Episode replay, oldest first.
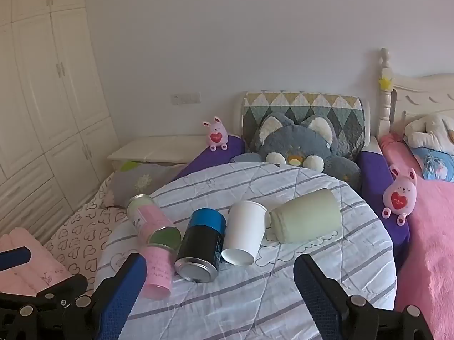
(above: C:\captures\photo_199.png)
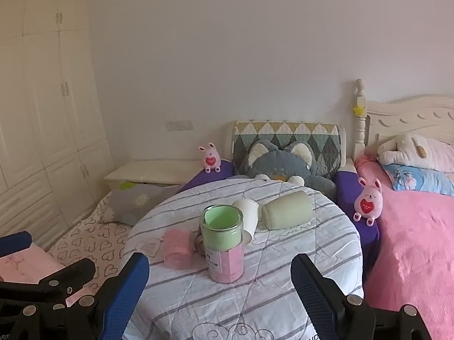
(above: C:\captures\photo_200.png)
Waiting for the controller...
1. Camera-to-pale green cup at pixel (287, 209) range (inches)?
approx. 18.7 in
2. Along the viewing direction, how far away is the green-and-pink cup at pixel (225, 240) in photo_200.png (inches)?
approx. 12.9 in
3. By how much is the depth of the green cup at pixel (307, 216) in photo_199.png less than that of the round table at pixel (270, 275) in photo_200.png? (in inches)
2.0 in
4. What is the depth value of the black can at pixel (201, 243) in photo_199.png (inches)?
approx. 12.4 in
